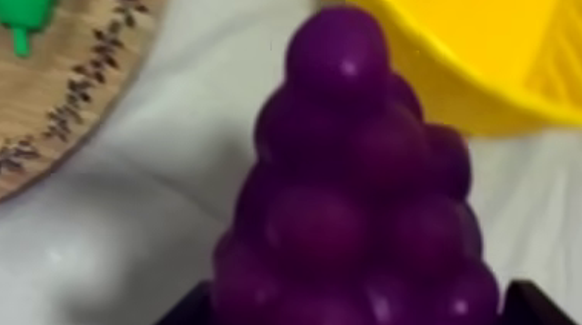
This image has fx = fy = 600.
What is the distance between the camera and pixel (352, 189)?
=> Close to 107 millimetres.
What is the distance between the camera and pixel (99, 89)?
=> Close to 322 millimetres.
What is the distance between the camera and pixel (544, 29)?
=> Close to 394 millimetres.
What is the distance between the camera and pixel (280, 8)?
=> Close to 362 millimetres.
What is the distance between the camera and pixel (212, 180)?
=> Close to 335 millimetres.
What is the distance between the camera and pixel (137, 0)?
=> Close to 335 millimetres.
